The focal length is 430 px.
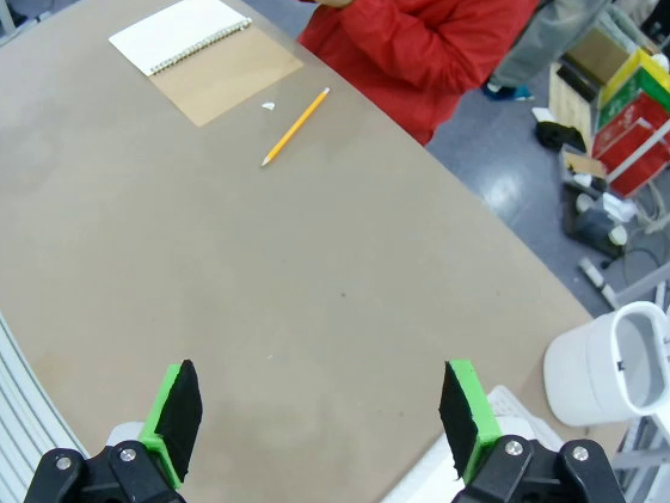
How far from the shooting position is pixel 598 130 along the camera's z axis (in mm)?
2090

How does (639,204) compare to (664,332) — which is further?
(639,204)

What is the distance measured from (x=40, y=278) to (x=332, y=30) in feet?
2.013

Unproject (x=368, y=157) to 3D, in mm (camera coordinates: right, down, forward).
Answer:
(47, -132, 597)

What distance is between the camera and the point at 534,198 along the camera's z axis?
1.815m

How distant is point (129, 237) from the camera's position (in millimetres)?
486

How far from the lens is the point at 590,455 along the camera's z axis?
8.1 cm

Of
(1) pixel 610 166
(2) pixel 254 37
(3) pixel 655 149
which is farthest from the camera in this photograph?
(1) pixel 610 166

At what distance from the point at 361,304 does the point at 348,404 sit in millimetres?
119

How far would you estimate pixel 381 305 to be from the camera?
513mm

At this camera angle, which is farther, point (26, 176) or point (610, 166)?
point (610, 166)

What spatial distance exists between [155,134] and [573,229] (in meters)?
1.790

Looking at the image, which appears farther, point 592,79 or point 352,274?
point 592,79

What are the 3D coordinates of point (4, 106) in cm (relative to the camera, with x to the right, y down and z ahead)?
(-53.0, -23.2, 52.2)

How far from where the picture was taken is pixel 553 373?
1.603ft

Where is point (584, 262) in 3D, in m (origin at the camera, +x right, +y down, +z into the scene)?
(1.104, 0.048, 1.700)

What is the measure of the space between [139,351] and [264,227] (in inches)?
8.28

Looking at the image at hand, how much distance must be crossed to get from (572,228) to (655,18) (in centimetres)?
241.3

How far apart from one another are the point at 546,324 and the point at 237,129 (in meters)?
0.507

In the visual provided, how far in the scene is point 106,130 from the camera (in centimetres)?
53.8

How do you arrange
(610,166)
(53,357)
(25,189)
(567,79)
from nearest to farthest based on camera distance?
(53,357) → (25,189) → (610,166) → (567,79)

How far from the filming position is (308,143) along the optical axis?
588 millimetres

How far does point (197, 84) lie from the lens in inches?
23.53
